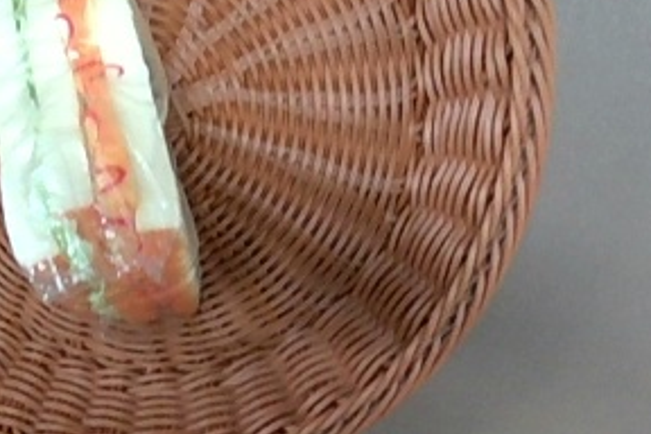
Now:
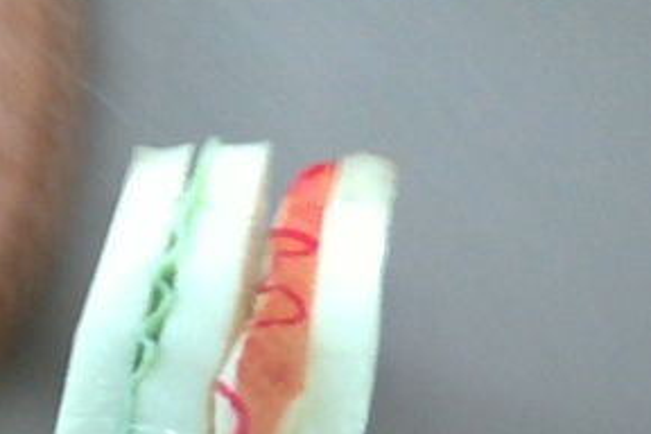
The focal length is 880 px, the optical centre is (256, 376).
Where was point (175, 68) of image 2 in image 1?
[602, 58]
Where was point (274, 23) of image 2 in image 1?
out of view
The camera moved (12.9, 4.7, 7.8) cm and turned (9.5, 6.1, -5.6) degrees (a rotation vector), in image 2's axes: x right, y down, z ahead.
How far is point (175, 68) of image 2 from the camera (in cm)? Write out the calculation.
In image 1: (602, 58)
Lens distortion: small
Corrected for the turn = (602, 58) rotated by (-9.5, -6.1, 5.6) degrees = (506, 251)
Disparity in x = 506 − 175 = 331 px
Pixels from centre = 506 − 256 = 250 px
Depth = (focal length × move right − pixels from centre × move ahead) ÷ disparity = (880 × 12.9 − 250 × 7.8) ÷ 331 = (11352 − 1950) ÷ 331 = 9402 ÷ 331 = 28.4 cm
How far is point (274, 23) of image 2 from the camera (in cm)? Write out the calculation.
In image 1: out of view, so can't triangulate
Depth by eye ≈ 27.9 cm
